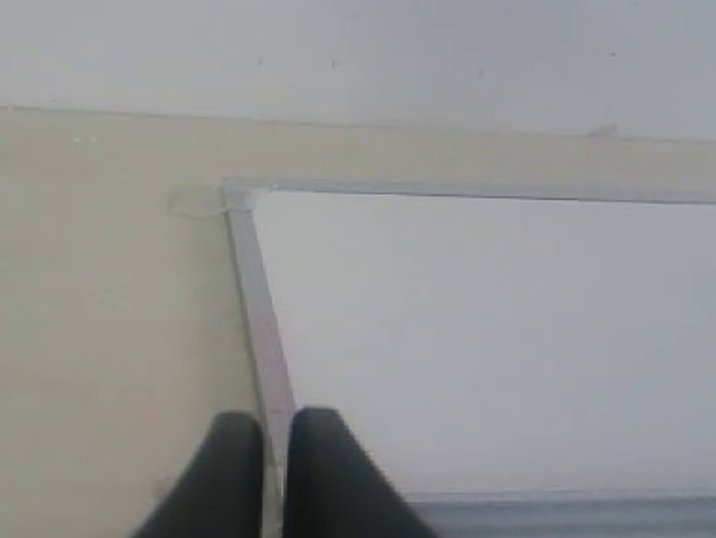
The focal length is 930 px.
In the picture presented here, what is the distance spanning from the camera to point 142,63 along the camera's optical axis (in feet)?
2.124

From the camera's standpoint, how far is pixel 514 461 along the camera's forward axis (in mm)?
401

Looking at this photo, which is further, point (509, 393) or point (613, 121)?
point (613, 121)

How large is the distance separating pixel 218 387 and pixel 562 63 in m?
0.412

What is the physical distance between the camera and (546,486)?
0.391m

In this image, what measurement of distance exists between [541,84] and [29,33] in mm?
371

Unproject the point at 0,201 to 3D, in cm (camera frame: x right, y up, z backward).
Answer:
(-21.0, 4.0, -53.4)

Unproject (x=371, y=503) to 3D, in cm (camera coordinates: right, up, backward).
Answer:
(0.1, -2.3, -9.1)

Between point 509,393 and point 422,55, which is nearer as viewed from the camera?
point 509,393

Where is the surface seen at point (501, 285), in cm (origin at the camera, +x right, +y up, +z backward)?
(7.9, -0.9, -52.5)

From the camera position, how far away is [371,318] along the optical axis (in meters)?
0.479

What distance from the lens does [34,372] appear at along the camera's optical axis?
407mm

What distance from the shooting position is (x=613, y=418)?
17.19 inches

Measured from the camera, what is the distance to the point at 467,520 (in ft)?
1.194

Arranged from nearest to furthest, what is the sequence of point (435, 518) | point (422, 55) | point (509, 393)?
point (435, 518) < point (509, 393) < point (422, 55)

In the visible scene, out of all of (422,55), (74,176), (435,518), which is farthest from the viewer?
(422,55)

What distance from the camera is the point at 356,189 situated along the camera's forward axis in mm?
601

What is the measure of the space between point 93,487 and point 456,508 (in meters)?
0.141

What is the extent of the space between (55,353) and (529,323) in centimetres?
24.1

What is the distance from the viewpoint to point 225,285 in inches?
19.28

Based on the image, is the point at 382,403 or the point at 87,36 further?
the point at 87,36

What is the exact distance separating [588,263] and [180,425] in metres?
0.278

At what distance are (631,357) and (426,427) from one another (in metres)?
0.130
